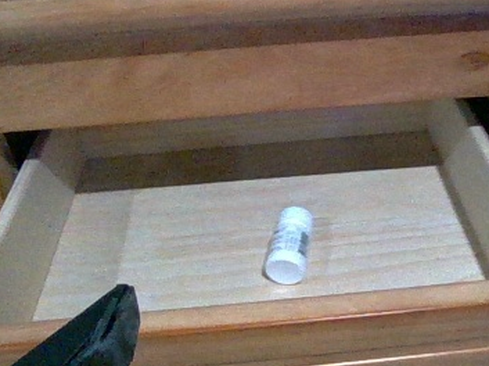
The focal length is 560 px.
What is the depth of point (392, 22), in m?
0.344
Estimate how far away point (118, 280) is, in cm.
41.1
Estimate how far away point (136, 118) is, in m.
0.368
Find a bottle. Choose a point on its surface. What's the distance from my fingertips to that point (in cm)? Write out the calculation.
Where the fingertips would meet: pixel (354, 310), depth ~ 10.2 cm
Bottle: pixel (290, 243), depth ~ 40.2 cm
Ahead = object depth - fingertip depth = 40.2 - 10.2 = 30.0 cm
Right of the fingertips ~ -2.0 cm
Down from the fingertips ~ 1.4 cm
Distance = sqrt(ahead**2 + right**2 + down**2) = sqrt(30.0**2 + (-2.0)**2 + 1.4**2) = 30.1 cm
